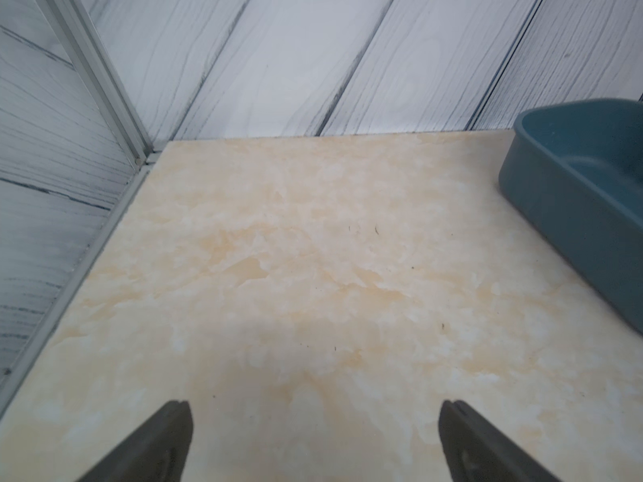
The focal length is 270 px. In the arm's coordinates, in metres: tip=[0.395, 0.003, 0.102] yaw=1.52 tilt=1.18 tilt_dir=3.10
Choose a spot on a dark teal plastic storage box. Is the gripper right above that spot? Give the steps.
Dark teal plastic storage box: at (612, 216)
Spot straight below the gripper: (310, 447)
Error right in the image ≈ 0.224 m
Error up in the image ≈ 0.124 m
Image right, in the arm's axes = (cos(yaw), sin(yaw)) = (cos(1.52), sin(1.52)) = (0.051, 0.999)
Image up, in the arm's axes = (-sin(yaw), cos(yaw)) = (-0.999, 0.051)
Move = error right × image right + error up × image up = 0.224 × (0.051, 0.999) + 0.124 × (-0.999, 0.051) = (-0.112, 0.230) m
Target = tip + move = (0.395, 0.003) + (-0.112, 0.230) = (0.283, 0.233) m
Length of the move = √((-0.112)² + 0.230²) = 0.256 m
Lined up (within 0.02 m)? 0.256 ≥ 0.02, so no
